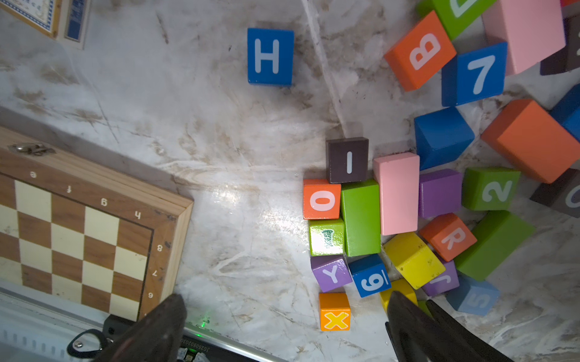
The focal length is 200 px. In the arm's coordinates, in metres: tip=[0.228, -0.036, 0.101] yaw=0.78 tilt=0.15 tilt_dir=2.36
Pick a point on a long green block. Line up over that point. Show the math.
Long green block: at (502, 230)
Where the gripper would land: (286, 213)
Offset right in the picture ≈ 0.176 m
Offset up in the picture ≈ -0.007 m
Picture right, in the arm's axes = (cos(yaw), sin(yaw)) = (cos(0.78), sin(0.78)) = (0.711, 0.703)
Picture up, in the arm's axes = (-sin(yaw), cos(yaw)) = (-0.703, 0.711)
Move = offset right · picture right + offset up · picture up = 0.176 · (0.711, 0.703) + (-0.007) · (-0.703, 0.711) = (0.130, 0.119) m
New position = tip + move = (0.228, -0.036) + (0.130, 0.119) = (0.358, 0.083) m
Distance to move = √(0.130² + 0.119²) = 0.176 m
Already lined up (within 0.02 m)? 0.176 ≥ 0.02, so no
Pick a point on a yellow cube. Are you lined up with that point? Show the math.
Yellow cube: at (415, 261)
Where the gripper would land: (286, 213)
Offset right in the picture ≈ 0.101 m
Offset up in the picture ≈ -0.026 m
Picture right, in the arm's axes = (cos(yaw), sin(yaw)) = (cos(0.78), sin(0.78)) = (0.711, 0.703)
Picture up, in the arm's axes = (-sin(yaw), cos(yaw)) = (-0.703, 0.711)
Move = offset right · picture right + offset up · picture up = 0.101 · (0.711, 0.703) + (-0.026) · (-0.703, 0.711) = (0.090, 0.053) m
New position = tip + move = (0.228, -0.036) + (0.090, 0.053) = (0.318, 0.017) m
Distance to move = √(0.090² + 0.053²) = 0.104 m
Lined up (within 0.02 m)? 0.104 ≥ 0.02, so no
